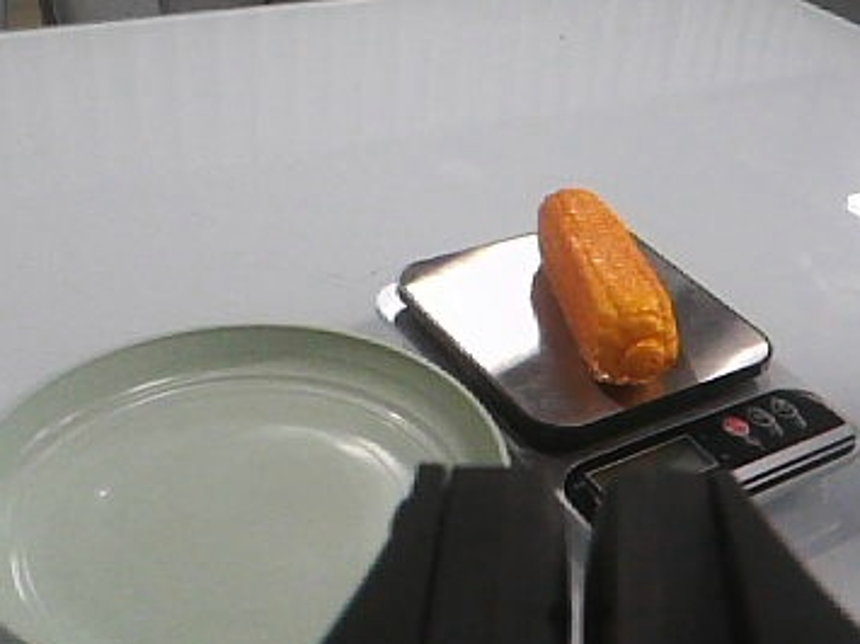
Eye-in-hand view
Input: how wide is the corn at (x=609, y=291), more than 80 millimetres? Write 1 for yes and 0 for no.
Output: 0
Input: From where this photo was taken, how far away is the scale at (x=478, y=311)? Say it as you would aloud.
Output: Five hundred thirty-nine millimetres
